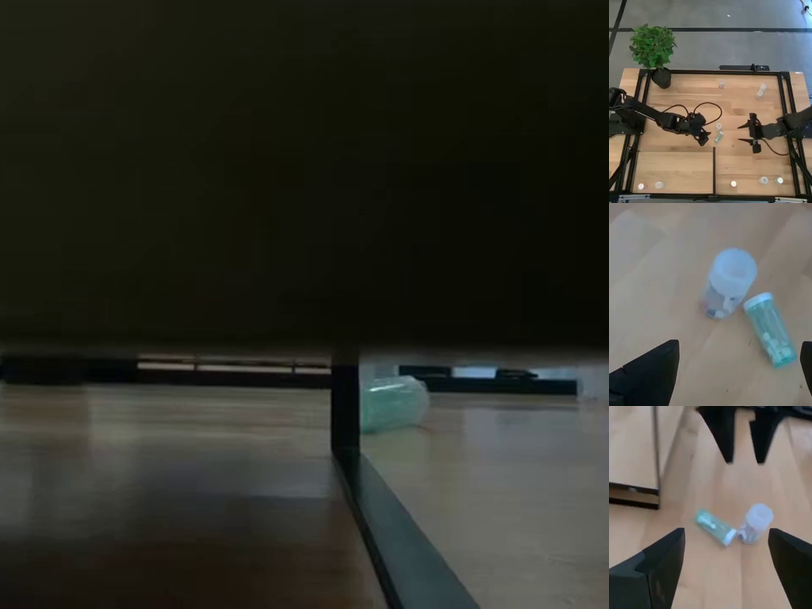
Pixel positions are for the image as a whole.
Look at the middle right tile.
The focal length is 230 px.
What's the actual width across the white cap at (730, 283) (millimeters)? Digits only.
31
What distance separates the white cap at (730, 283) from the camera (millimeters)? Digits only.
159
